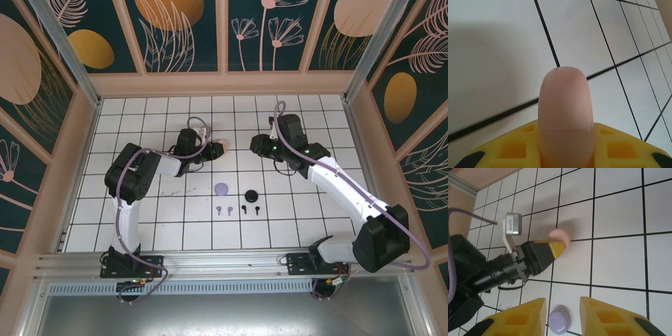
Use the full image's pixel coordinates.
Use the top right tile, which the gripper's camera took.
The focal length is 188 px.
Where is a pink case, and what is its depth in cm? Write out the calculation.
Position in the image: (565, 109)
Edges: (537, 121), (593, 118)
Apparent span = sqrt((593 - 537)^2 + (121 - 118)^2) = 56 px
True span ≈ 2.0 cm
Depth = focal length * true span / apparent span = 188 * 2.0 / 56 = 6.7 cm
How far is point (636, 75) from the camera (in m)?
0.27
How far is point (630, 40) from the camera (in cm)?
29.7
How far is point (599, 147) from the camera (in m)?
0.07
